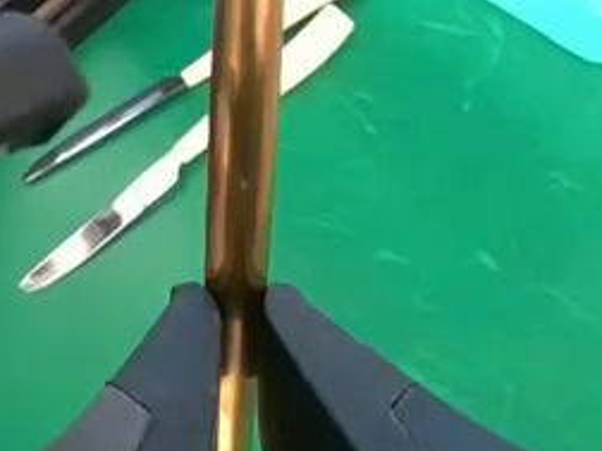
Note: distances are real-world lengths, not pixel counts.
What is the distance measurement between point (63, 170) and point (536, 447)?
260mm

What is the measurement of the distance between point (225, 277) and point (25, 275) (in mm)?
312

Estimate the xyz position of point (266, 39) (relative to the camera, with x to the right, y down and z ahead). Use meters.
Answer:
(-0.005, -0.024, 0.099)

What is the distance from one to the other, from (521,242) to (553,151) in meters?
0.043

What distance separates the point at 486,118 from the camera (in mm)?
359

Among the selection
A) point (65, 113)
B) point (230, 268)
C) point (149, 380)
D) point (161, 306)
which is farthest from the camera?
point (161, 306)

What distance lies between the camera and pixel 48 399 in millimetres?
357

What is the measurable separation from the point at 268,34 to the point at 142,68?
0.336 meters

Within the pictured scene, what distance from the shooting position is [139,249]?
1.231 feet

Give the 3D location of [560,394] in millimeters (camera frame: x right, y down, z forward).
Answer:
(94, 63, 310)

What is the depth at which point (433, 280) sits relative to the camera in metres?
0.339

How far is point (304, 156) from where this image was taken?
37.5 cm

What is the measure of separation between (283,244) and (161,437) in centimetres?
29.7

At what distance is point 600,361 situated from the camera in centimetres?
31.1

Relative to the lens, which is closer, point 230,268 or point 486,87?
point 230,268

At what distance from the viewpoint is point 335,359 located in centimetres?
8.3

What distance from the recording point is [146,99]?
40.6cm

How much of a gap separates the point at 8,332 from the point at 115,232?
75 mm

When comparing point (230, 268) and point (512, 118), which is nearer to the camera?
point (230, 268)

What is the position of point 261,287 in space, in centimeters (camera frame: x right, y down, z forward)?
(-0.6, 0.8, 10.4)

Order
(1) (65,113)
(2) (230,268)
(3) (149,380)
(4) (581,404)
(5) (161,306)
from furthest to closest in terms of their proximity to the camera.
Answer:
(5) (161,306)
(4) (581,404)
(1) (65,113)
(2) (230,268)
(3) (149,380)

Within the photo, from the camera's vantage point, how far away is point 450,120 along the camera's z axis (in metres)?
0.363

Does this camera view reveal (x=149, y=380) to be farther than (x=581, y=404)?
No
